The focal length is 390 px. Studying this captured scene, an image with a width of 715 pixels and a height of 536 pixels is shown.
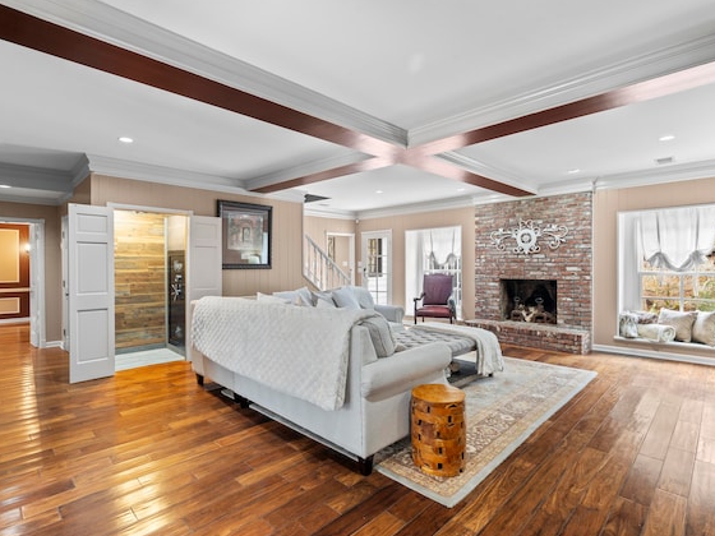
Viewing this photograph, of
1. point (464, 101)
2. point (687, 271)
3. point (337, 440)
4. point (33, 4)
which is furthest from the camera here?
point (687, 271)

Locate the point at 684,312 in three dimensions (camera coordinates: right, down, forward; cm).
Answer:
(445, 60, 547)

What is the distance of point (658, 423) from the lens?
325cm

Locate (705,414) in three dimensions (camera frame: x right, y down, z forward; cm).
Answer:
(296, 125, 344)

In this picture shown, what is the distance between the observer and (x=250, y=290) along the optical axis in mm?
5895

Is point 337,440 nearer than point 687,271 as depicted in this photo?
Yes

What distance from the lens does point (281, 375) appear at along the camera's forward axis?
2770mm

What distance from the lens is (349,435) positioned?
7.98ft

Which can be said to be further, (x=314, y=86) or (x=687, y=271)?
(x=687, y=271)

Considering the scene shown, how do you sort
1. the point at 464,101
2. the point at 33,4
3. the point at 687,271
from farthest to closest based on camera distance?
1. the point at 687,271
2. the point at 464,101
3. the point at 33,4

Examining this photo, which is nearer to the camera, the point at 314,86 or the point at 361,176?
the point at 314,86

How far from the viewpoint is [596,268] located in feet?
19.6

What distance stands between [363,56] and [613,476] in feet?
9.82

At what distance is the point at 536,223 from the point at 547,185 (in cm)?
62

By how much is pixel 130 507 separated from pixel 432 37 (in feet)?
10.1

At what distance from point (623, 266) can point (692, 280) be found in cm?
78

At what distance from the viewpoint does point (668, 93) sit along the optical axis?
8.72ft

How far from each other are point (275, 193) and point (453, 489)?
194 inches

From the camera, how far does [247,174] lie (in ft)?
17.6

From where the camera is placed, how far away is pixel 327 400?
239 cm

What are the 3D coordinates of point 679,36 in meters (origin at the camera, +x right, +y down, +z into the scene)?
(1.83, -1.32, 2.28)

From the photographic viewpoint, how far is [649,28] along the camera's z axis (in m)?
2.21

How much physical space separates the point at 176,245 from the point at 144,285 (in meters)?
0.90
